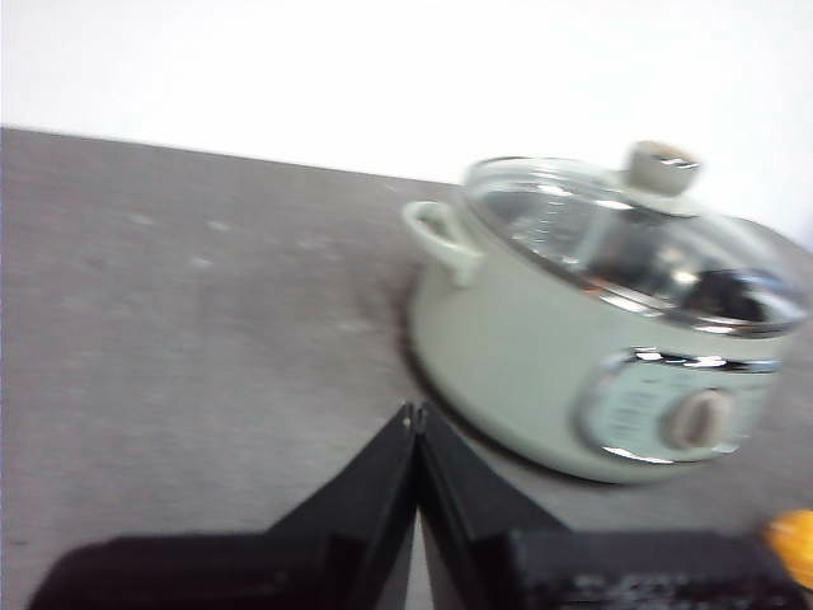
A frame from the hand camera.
Q1. From the wrist camera, does the corn located at (793,545) show up left or right of the gripper? Return JSON.
A1. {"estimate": "right"}

Q2. Compared with the jaws, is the pot located at (545,369) on the left or the right? Return JSON.
A2. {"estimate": "right"}

